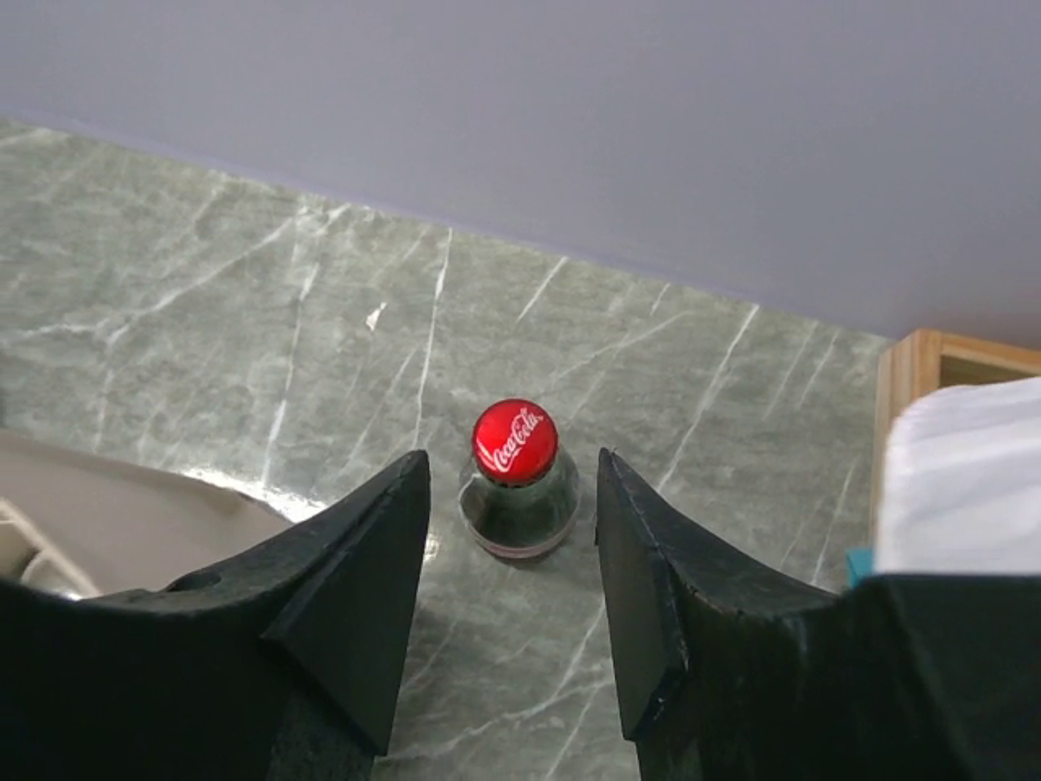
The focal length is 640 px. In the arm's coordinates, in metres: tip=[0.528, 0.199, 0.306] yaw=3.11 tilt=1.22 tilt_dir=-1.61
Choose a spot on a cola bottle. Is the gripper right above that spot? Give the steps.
Cola bottle: at (518, 480)
Going straight down, the gripper lands at: (520, 531)
Gap right in the picture ≈ 0.001 m
Gap up in the picture ≈ 0.007 m
Picture right, in the arm's axes = (cos(yaw), sin(yaw)) = (cos(3.11), sin(3.11)) = (-1.000, 0.032)
Picture up, in the arm's axes = (-sin(yaw), cos(yaw)) = (-0.032, -1.000)
Move = gap right · picture right + gap up · picture up = 0.001 · (-1.000, 0.032) + 0.007 · (-0.032, -1.000) = (-0.001, -0.007) m
New position = tip + move = (0.528, 0.199) + (-0.001, -0.007) = (0.527, 0.192) m
Distance to move = √((-0.001)² + (-0.007)²) = 0.007 m
Lined up (within 0.02 m)? 0.007 < 0.02, so yes
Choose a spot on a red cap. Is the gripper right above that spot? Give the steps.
Red cap: at (514, 431)
Going straight down, the gripper lands at: (520, 531)
Gap right in the picture ≈ -0.001 m
Gap up in the picture ≈ 0.021 m
Picture right, in the arm's axes = (cos(yaw), sin(yaw)) = (cos(3.11), sin(3.11)) = (-1.000, 0.032)
Picture up, in the arm's axes = (-sin(yaw), cos(yaw)) = (-0.032, -1.000)
Move = gap right · picture right + gap up · picture up = -0.001 · (-1.000, 0.032) + 0.021 · (-0.032, -1.000) = (0.000, -0.021) m
New position = tip + move = (0.528, 0.199) + (0.000, -0.021) = (0.528, 0.178) m
Distance to move = √(0.000² + (-0.021)²) = 0.021 m
Lined up (within 0.02 m)? 0.021 ≥ 0.02, so no
